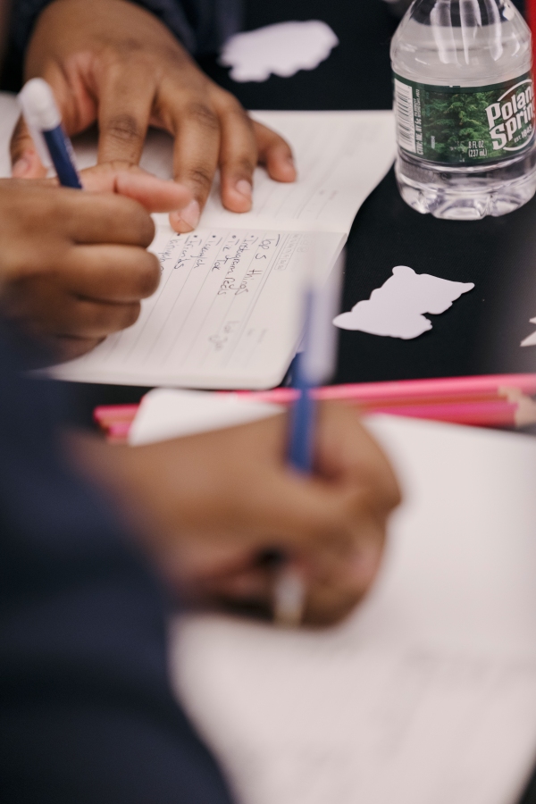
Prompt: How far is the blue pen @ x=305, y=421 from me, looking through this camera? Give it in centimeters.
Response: It's 40.9 centimeters away.

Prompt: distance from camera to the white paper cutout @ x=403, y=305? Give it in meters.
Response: I'd say 0.565 meters.

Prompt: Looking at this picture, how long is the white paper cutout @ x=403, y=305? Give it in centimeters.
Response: About 6.4 centimeters, I think.

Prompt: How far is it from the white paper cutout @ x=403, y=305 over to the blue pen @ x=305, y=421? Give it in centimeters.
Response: They're about 17.1 centimeters apart.

